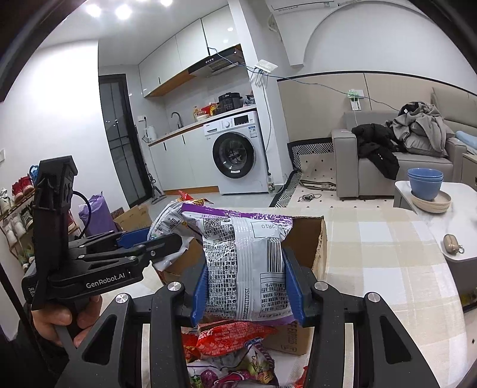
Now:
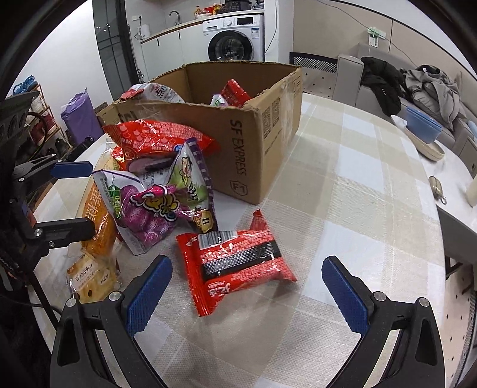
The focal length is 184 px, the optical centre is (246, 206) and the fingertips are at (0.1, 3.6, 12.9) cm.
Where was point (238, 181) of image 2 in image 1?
[289, 346]
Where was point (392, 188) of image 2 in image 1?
[412, 291]
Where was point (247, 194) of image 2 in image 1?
[296, 351]
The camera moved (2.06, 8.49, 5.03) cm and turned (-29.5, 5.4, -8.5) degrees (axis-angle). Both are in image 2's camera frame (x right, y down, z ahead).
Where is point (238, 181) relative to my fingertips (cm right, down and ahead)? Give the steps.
In image 1: (289, 346)
Lens distortion: too large to triangulate
Depth by eye ≈ 16.9 cm
Right of the camera = (x − centre x) × depth / focal length = (238 − 246) × 16.9 / 184 = -0.7 cm
Down from the camera = (y − centre y) × depth / focal length = (181 − 206) × 16.9 / 184 = -2.3 cm
From the fingertips = (right, down, depth) − fingertips = (-0.7, -2.3, 16.9) − (0.1, 3.6, 12.9) = (-0.8, -5.9, 4.0) cm
Between the fingers? no
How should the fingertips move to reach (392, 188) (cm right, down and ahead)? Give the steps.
In image 1: (412, 291)
Lens distortion: too large to triangulate
Depth by eye ≈ 19.6 cm
Right of the camera ≈ 20.4 cm
Down from the camera ≈ -2.5 cm
From the fingertips = (right, down, depth) − fingertips = (20.4, -2.5, 19.6) − (0.1, 3.6, 12.9) = (20.3, -6.1, 6.7) cm
Between the fingers? no
